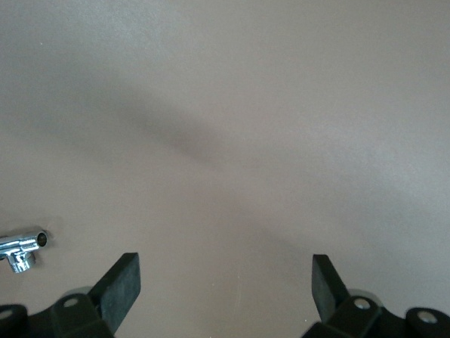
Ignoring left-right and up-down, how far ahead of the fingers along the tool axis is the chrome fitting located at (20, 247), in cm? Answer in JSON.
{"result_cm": 13}
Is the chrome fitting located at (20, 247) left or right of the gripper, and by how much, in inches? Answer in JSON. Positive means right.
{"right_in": -8}
